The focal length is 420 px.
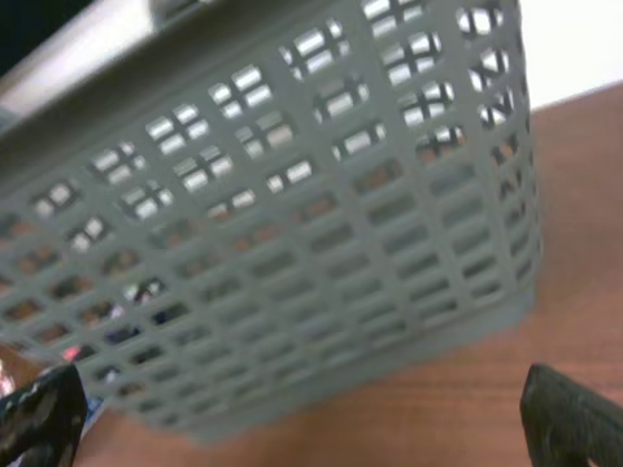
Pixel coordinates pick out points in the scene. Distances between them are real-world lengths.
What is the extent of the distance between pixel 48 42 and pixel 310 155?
0.722m

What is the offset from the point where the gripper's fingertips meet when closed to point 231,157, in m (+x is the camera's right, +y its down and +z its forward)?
(-0.037, -0.070, 0.103)

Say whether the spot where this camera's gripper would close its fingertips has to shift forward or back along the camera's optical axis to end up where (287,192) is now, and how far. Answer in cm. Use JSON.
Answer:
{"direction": "forward", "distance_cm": 12.0}

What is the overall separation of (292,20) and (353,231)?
0.371ft

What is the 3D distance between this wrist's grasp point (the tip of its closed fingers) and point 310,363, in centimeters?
22.0

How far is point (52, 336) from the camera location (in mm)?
257

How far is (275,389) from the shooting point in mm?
321

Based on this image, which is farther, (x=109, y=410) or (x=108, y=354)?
(x=109, y=410)

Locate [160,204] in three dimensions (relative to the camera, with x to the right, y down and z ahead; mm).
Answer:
(-77, -15, 215)

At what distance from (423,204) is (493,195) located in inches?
1.62

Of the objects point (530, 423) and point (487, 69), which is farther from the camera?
point (487, 69)

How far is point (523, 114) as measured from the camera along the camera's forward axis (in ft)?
0.735

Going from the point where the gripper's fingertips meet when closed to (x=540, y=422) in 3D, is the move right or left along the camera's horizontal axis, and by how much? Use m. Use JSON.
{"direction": "right", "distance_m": 0.049}

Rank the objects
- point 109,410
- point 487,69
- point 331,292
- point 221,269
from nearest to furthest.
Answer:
point 487,69, point 221,269, point 331,292, point 109,410

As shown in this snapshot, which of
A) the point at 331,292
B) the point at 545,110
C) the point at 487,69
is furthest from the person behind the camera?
the point at 545,110

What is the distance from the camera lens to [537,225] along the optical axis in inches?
10.88

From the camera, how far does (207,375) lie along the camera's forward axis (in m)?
0.300

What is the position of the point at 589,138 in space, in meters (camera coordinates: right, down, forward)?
(0.297, -0.102, 0.447)

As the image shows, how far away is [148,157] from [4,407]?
14.0 centimetres

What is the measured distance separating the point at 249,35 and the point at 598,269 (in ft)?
0.982

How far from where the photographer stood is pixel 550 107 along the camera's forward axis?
1.753 feet

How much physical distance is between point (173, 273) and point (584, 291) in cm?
28.4

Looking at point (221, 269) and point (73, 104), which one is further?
point (221, 269)

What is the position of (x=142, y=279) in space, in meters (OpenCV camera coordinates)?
(-0.097, 0.026, 0.239)

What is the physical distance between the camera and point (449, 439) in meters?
0.266

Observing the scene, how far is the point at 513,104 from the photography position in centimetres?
21.6

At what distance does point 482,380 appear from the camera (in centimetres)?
28.6
